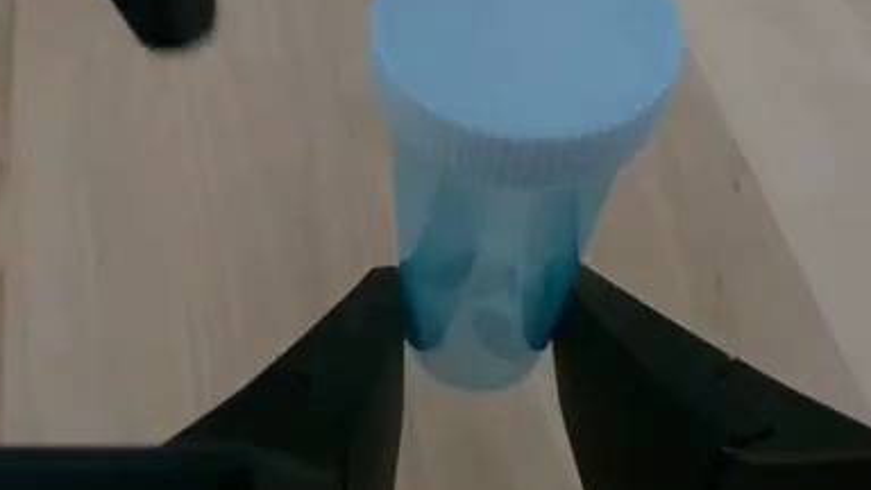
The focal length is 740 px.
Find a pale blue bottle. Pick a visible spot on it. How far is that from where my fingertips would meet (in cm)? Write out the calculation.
Where the fingertips would meet: at (472, 295), depth ≈ 10.9 cm
Pale blue bottle: at (527, 28), depth ≈ 6.1 cm
Ahead = object depth - fingertip depth = 6.1 - 10.9 = -4.8 cm
Right of the fingertips ≈ 0.0 cm
Down from the fingertips ≈ -3.0 cm
Straight-line distance = √(ahead² + right² + down²) = √((-4.8)² + 0.0² + (-3.0)²) = 5.7 cm
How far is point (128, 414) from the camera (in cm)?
16.6
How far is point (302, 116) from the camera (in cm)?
19.7
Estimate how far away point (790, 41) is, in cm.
19.3
